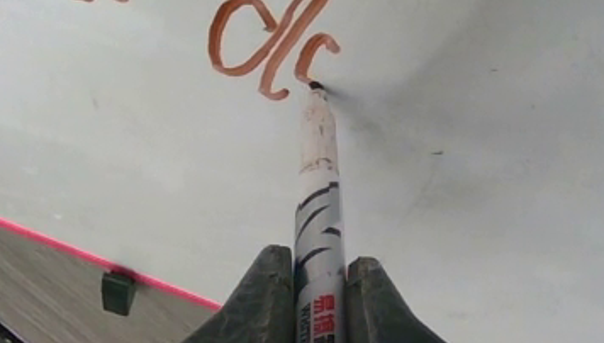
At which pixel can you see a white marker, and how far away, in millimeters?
[319,223], 145 millimeters

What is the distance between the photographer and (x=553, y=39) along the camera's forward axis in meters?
0.136

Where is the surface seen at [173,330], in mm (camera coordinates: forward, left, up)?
(390, 67, -84)

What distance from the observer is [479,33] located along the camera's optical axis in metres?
0.142

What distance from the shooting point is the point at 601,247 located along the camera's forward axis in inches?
7.49

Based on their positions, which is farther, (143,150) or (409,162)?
(143,150)

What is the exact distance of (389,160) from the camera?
19.3 centimetres

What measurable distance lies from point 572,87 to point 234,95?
0.288ft

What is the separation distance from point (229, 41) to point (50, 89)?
8.2cm

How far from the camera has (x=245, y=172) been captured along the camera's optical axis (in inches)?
9.09

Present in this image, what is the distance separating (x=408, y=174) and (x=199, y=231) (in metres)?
0.113

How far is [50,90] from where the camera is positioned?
0.760 feet

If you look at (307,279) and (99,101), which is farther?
(99,101)

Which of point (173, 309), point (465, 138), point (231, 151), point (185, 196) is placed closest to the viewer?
point (465, 138)

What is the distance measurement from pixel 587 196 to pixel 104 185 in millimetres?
178

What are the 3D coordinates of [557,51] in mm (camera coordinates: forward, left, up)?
(138, -49, 23)

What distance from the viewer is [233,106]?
0.200m

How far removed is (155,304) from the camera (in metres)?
0.389
